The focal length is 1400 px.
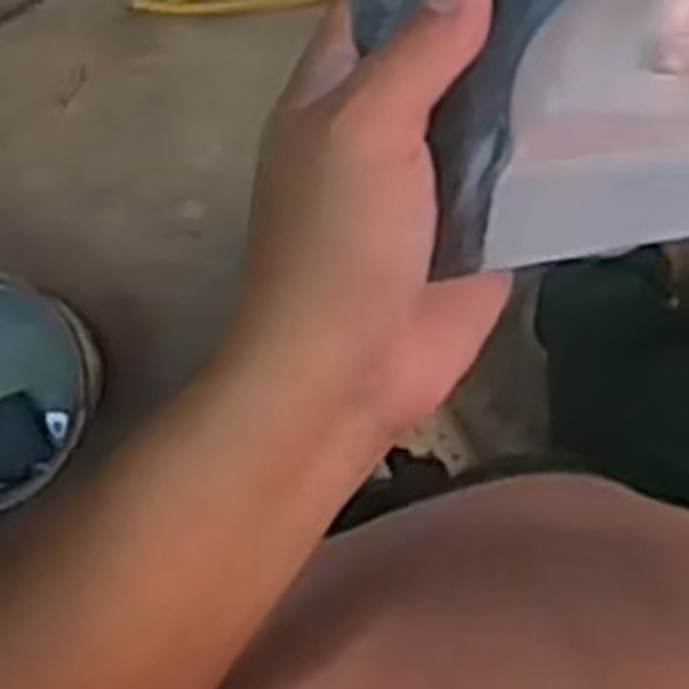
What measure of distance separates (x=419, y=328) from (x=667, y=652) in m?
0.118

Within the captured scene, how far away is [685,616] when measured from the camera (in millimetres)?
434

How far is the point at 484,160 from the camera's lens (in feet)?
1.251

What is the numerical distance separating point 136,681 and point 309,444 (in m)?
0.081

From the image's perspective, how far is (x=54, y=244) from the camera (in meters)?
1.582

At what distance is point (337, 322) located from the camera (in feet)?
1.212

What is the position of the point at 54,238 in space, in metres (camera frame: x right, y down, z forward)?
(-0.331, -0.121, 1.580)

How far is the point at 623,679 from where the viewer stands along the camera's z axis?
1.327 feet

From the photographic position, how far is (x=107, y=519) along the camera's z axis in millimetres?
383

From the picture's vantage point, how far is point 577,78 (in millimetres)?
364

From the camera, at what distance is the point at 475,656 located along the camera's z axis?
0.426 metres

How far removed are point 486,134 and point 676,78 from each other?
0.180 feet

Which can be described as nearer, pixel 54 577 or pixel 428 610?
pixel 54 577

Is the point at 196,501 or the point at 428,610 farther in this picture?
the point at 428,610

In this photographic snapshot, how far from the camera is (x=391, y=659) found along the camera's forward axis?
1.411 ft

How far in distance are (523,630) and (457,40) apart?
0.177 meters

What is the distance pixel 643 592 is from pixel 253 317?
6.24 inches

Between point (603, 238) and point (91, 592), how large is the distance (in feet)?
0.542

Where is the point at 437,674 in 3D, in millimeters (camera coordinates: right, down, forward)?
(26, 94, 418)

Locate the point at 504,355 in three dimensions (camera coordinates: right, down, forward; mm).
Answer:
(169, 10, 1545)
